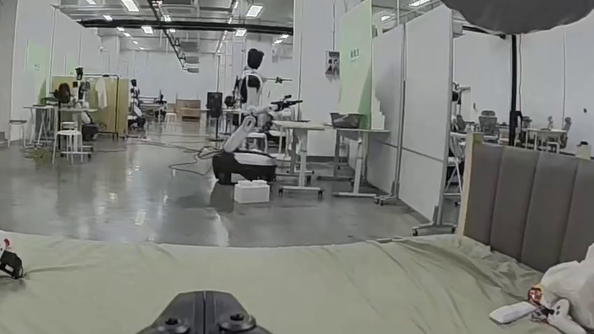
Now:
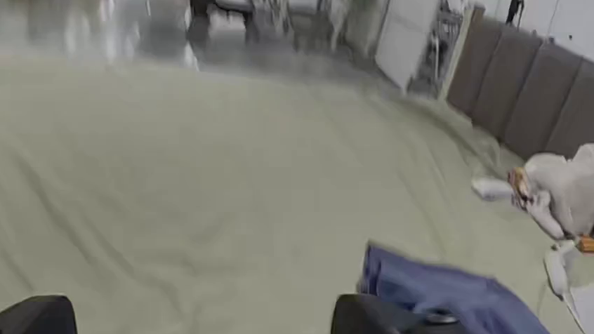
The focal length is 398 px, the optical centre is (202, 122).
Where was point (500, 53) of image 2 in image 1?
[504, 177]
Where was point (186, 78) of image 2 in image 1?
[216, 254]
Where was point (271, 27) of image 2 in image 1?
[294, 180]
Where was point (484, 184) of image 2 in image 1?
[503, 312]
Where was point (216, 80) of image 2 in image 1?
[244, 253]
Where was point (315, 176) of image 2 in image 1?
out of view
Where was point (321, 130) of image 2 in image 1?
[341, 294]
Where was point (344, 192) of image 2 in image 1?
out of view
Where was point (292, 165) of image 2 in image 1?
out of view
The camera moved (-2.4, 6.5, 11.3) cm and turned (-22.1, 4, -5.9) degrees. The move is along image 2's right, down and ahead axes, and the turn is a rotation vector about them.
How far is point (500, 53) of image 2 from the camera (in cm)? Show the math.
Same point in image 1: (504, 177)
Lens distortion: too large to triangulate
Depth ≈ 99.6 cm
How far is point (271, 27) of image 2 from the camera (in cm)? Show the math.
Same point in image 1: (294, 180)
Lens distortion: small
Corrected for the turn = (294, 180) rotated by (22.1, -4, 5.9) degrees = (268, 33)
Disparity in y = 33 - 27 = 6 px, too small to triangulate
Depth ≈ 424.9 cm
